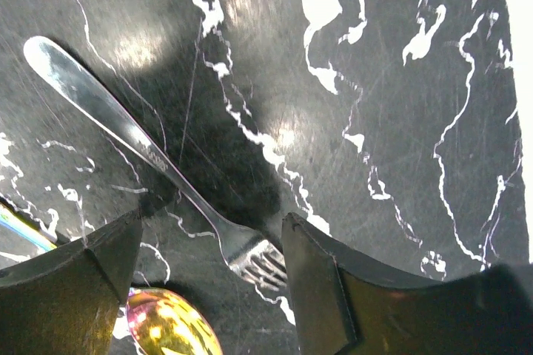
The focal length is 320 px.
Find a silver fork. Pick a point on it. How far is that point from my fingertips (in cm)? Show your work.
Where the fingertips would meet: at (209, 218), depth ≈ 14.9 cm
Silver fork: at (252, 258), depth ≈ 16.9 cm
Forward = object depth − fingertip depth = 16.9 − 14.9 = 2.0 cm
Right of the fingertips ≈ 2.2 cm
Down from the fingertips ≈ 2.3 cm
Total distance = √(forward² + right² + down²) = √(2.0² + 2.2² + 2.3²) = 3.8 cm
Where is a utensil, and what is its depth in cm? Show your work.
Pixel: (169, 328)
Edge pixels: (128, 321), (206, 321)
Span in the image = 206 − 128 = 78 px
Real span ≈ 4.2 cm
Distance from the camera = focal length × real span ÷ span in the image = 320 × 4.2 ÷ 78 = 17.2 cm
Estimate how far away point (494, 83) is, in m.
0.145
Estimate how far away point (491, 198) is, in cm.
17.2
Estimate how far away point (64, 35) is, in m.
0.120
